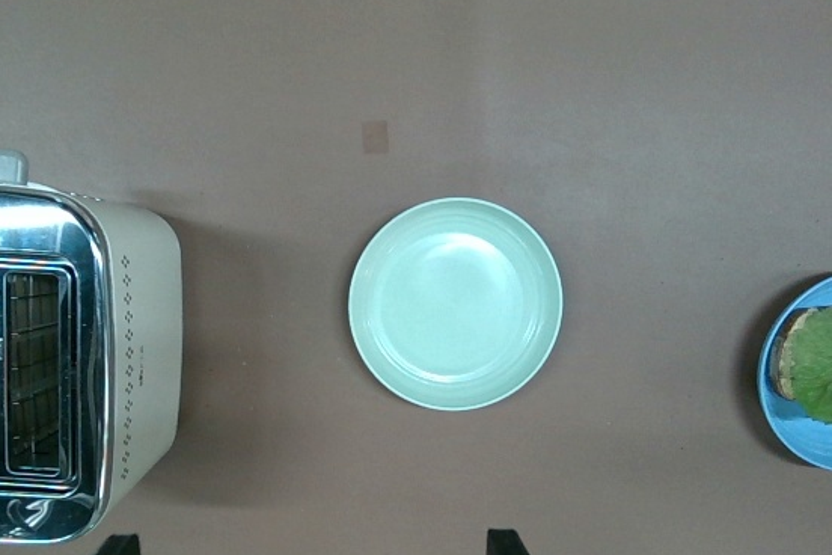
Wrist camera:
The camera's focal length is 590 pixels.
> Which vertical rule-of-thirds line is the toaster at [73, 276] farther from: left or right?
A) right B) left
A
> Suppose a check flags an error unless the toaster at [73, 276] sits right of the gripper from the camera's view. Would the check pass?
A) yes B) no
B
